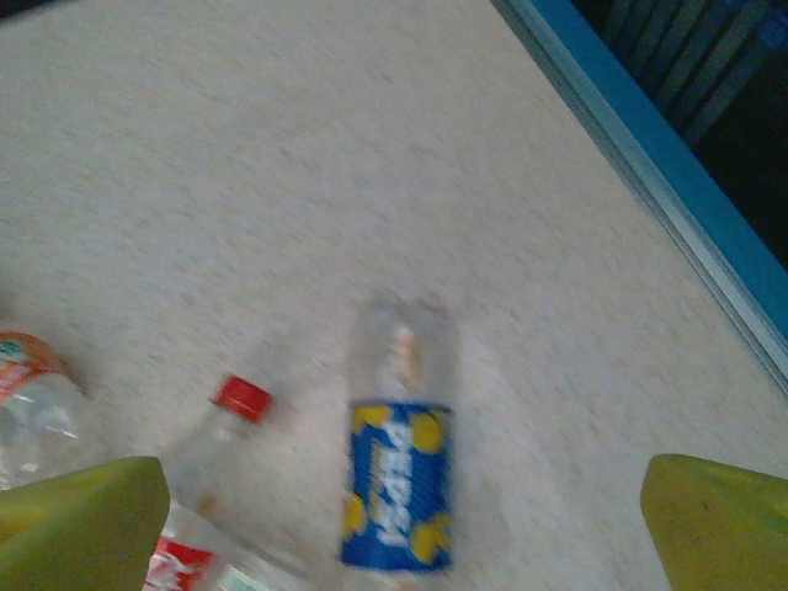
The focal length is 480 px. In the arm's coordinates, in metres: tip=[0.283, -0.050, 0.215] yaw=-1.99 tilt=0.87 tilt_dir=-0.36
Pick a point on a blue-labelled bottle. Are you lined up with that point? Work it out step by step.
Blue-labelled bottle: at (403, 353)
Where the gripper would land if lowered straight down: (423, 497)
Offset right in the image ≈ -0.011 m
Offset up in the image ≈ 0.086 m
Image right, in the arm's axes = (cos(yaw), sin(yaw)) = (cos(-1.99), sin(-1.99)) = (-0.407, -0.913)
Image up, in the arm's axes = (-sin(yaw), cos(yaw)) = (0.913, -0.407)
Move = offset right · image right + offset up · image up = -0.011 · (-0.407, -0.913) + 0.086 · (0.913, -0.407) = (0.083, -0.025) m
Target = tip + move = (0.283, -0.050) + (0.083, -0.025) = (0.366, -0.075) m
Distance to move = √(0.083² + (-0.025)²) = 0.087 m
Lined up (within 0.02 m)? 0.087 ≥ 0.02, so no
